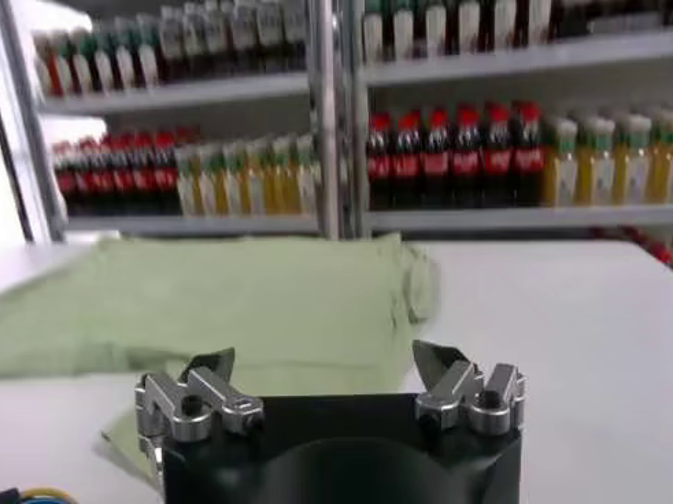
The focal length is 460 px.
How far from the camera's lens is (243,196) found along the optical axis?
0.816m

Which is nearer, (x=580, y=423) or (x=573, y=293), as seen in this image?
(x=580, y=423)

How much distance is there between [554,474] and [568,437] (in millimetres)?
32

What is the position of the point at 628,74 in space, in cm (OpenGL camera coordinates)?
(52.4, 31.9, -84.1)

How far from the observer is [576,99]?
2.846ft

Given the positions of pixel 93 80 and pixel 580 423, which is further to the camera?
pixel 93 80

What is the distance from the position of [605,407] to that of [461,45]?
0.604m

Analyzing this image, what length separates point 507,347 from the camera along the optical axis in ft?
1.164

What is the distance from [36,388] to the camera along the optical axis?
0.313m

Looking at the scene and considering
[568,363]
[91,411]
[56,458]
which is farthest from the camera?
[568,363]

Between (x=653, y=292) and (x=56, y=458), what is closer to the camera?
(x=56, y=458)

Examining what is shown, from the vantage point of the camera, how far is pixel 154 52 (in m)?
0.867

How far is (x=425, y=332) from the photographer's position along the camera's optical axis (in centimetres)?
38.0

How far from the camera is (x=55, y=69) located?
91.7 centimetres

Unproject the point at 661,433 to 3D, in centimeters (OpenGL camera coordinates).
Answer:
(19.5, -10.9, -27.9)

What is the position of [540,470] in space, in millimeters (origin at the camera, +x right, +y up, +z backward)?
(113, -122, -255)

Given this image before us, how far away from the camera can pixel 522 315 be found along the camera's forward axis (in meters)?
0.394

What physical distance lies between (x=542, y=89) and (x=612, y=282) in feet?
1.807

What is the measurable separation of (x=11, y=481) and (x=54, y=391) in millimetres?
75

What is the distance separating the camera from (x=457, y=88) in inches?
34.72

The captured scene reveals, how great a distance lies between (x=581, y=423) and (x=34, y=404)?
14.07 inches

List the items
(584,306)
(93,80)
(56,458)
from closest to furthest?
1. (56,458)
2. (584,306)
3. (93,80)

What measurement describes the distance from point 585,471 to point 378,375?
0.135 m
